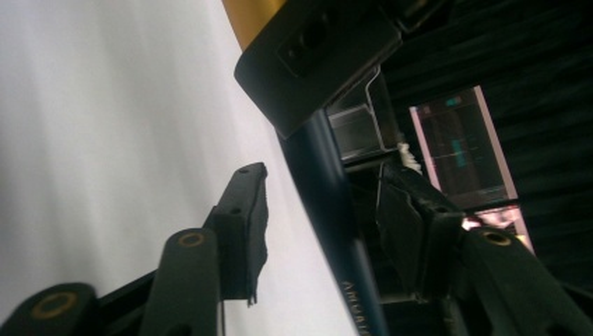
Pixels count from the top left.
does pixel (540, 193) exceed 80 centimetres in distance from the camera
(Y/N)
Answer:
Y
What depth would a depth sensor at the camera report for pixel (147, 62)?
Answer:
I'd say 14.9 centimetres.
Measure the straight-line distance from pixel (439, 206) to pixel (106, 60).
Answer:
My estimate is 13.8 centimetres.
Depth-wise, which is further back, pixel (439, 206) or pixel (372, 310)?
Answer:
My answer is pixel (372, 310).
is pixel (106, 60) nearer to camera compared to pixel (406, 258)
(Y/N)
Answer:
N
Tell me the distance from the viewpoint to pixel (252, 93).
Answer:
Pixel (252, 93) sits about 7.9 centimetres away.
